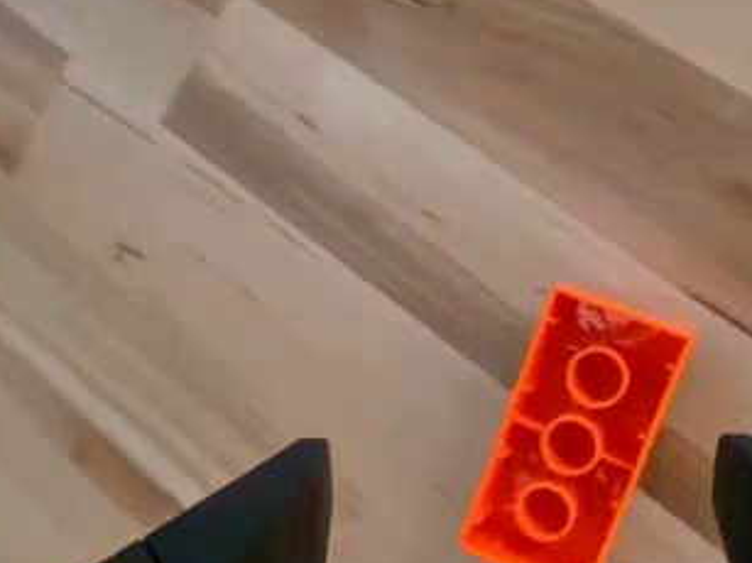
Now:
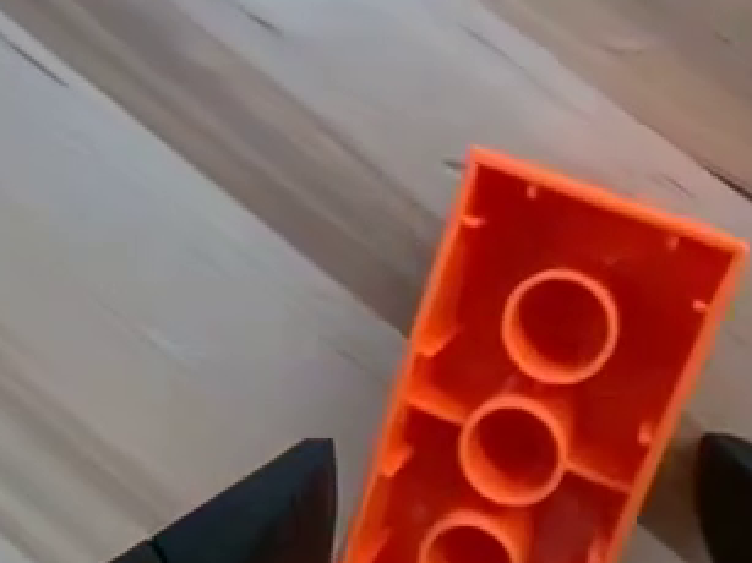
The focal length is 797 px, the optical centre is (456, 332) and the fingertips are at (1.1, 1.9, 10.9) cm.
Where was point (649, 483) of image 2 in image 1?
[643, 463]
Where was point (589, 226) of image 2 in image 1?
[612, 324]
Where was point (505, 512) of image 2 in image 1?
[566, 480]
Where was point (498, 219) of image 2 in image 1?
[565, 320]
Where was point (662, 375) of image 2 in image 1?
[651, 403]
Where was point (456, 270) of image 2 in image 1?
[542, 347]
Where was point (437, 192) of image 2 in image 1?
[528, 305]
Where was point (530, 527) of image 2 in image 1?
[579, 489]
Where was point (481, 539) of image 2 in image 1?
[552, 496]
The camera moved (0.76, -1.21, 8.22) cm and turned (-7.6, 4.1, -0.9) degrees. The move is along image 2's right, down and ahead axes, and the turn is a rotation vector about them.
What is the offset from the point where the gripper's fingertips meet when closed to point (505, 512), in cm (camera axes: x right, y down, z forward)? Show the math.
Same point in image 1: (566, 480)
Lens distortion: small
Without the rotation = (566, 480) rotated by (7.6, -4.1, 0.9) degrees = (506, 373)
Shift in y = 373 − 512 = -139 px
Pixels from centre = 373 − 332 = 41 px
Depth = (focal length × move down − pixels from centre × move ahead) / shift = (797 × (-1.21) − 41 × 8.22) / (-139) = (-964.37 − 337.02) / (-139) = -1301.39 / (-139) = 9.4 cm
Right of the camera = (x − centre x) × depth / focal length = (505 − 456) × 9.4 / 797 = 0.6 cm
Down from the camera = (y − centre y) × depth / focal length = (512 − 332) × 9.4 / 797 = 2.1 cm
Offset = (right, down, depth) − fingertips = (0.6, 2.1, 9.4) − (1.1, 1.9, 10.9) = (-0.5, 0.2, -1.5) cm
Is that point where the fingertips would close? yes
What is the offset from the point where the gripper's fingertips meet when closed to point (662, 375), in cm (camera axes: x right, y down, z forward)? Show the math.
Same point in image 1: (651, 403)
Lens distortion: small
Without the rotation = (651, 403) rotated by (7.6, -4.1, 0.9) degrees = (591, 299)
Shift in y = 299 − 375 = -76 px
Pixels from centre = 299 − 332 = -33 px
Depth = (focal length × move down − pixels from centre × move ahead) / shift = (797 × (-1.21) − (-33) × 8.22) / (-76) = (-964.37 − (-271.26)) / (-76) = -693.11 / (-76) = 9.1 cm
Right of the camera = (x − centre x) × depth / focal length = (662 − 456) × 9.1 / 797 = 2.4 cm
Down from the camera = (y − centre y) × depth / focal length = (375 − 332) × 9.1 / 797 = 0.5 cm
Offset = (right, down, depth) − fingertips = (2.4, 0.5, 9.1) − (1.1, 1.9, 10.9) = (1.3, -1.4, -1.8) cm
Is that point where the fingertips would close? no
